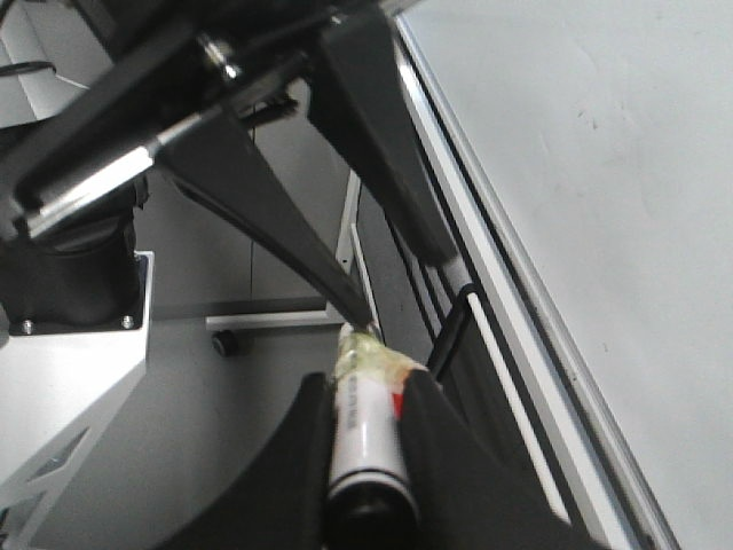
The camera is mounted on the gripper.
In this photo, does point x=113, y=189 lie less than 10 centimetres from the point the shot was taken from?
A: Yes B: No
B
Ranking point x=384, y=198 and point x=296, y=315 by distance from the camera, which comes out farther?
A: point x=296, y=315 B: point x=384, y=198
A
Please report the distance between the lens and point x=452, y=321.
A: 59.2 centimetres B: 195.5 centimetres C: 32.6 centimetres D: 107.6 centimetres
A
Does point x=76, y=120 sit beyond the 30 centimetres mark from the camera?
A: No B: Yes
A
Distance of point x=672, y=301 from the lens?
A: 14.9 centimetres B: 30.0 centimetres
B
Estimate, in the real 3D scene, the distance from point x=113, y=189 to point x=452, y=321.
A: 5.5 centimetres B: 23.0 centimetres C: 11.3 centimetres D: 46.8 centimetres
D
